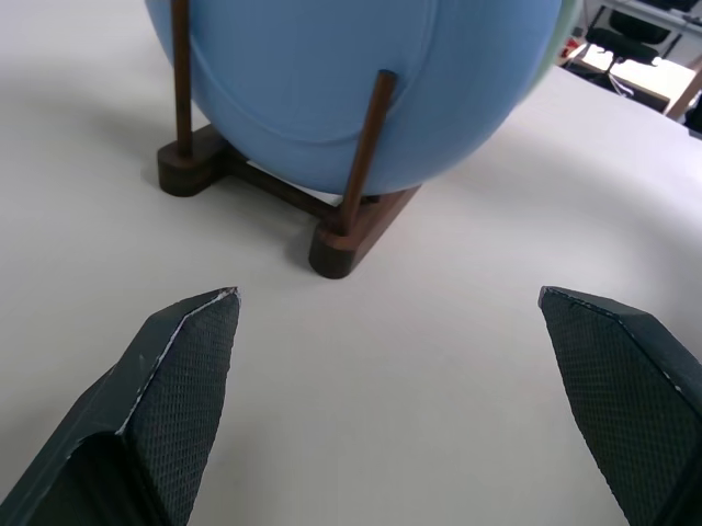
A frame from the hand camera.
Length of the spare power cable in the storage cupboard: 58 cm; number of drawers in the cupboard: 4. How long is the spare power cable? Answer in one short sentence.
The spare power cable is 58 cm long.
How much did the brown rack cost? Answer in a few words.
Can't tell from the photo.
Could you figure out which of the spot at pixel (238, 121) and the spot at pixel (200, 395) is farther away? Return JSON.
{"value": "spot at pixel (238, 121)"}
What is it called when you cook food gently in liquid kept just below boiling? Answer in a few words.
Simmering.
Please report the distance between the lens and the rack at (349, 235). (in millimeters) Return JSON.
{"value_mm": 192}
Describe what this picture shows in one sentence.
Two dark gripper fingers reach over a pale tabletop towards a brown rack holding a blue plate, with a light green edge visible behind it.
The blue plate at (362, 89) — depth in millimeters? Return JSON.
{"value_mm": 155}
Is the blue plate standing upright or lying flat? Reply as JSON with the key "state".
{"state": "upright"}
